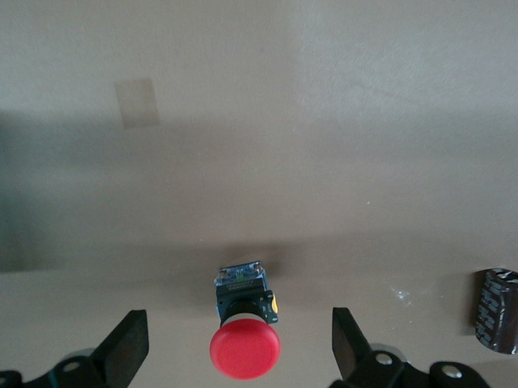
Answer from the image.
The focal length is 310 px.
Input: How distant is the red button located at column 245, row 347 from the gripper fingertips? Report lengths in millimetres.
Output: The separation between the fingertips and the red button located at column 245, row 347 measures 18 mm.
